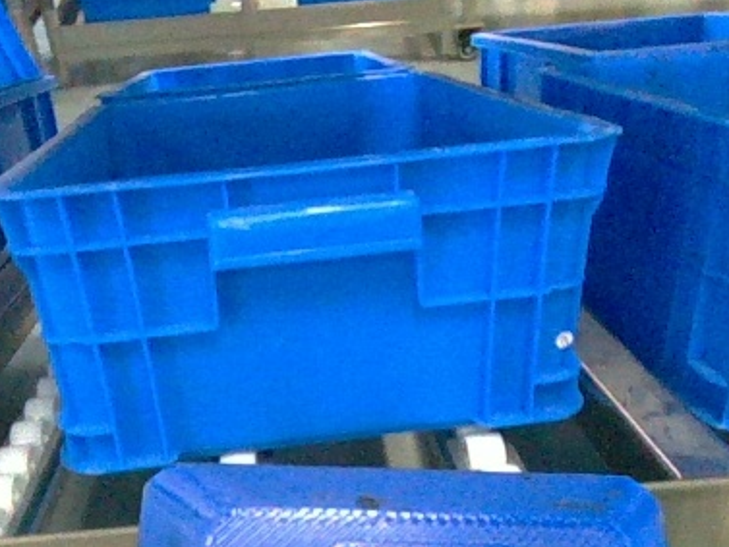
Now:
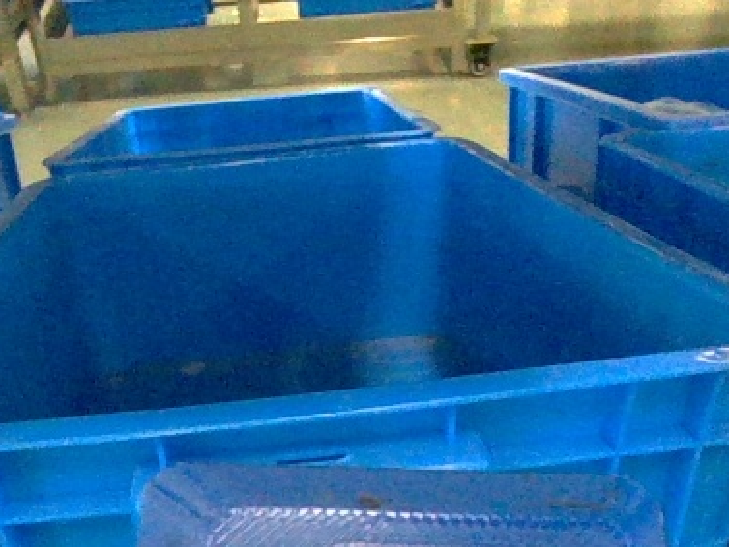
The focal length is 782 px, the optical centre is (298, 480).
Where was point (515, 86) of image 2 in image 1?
[485, 46]
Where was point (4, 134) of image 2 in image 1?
[46, 91]
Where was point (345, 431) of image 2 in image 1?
[333, 181]
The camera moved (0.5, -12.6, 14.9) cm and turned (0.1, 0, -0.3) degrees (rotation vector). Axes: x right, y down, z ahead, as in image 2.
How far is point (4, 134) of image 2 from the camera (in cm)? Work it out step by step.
Match in image 1: (46, 91)
Lens distortion: small
With the camera's turn undone = (46, 91) rotated by (-0.1, 0, 0.3) degrees = (48, 91)
Parallax in x = 48 - 4 = 44 px
Pixels from centre = 48 - 298 = -250 px
Depth = (focal length · move right - pixels from centre · move ahead) / parallax = (782 · 0.5 - (-250) · 14.9) / 44 = (391 - (-3725)) / 44 = 4116 / 44 = 93.5 cm
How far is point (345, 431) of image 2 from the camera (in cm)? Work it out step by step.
Match in image 1: (333, 181)
Lens distortion: small
With the camera's turn undone = (333, 181) rotated by (-0.1, 0, 0.3) degrees = (335, 183)
Parallax in y = 183 - 431 = -248 px
Pixels from centre = 183 - 480 = -297 px
Depth = (focal length · move down - pixels from centre · move ahead) / parallax = (782 · (-12.6) - (-297) · 14.9) / (-248) = (-9853.2 - (-4425.3)) / (-248) = -5427.9 / (-248) = 21.9 cm
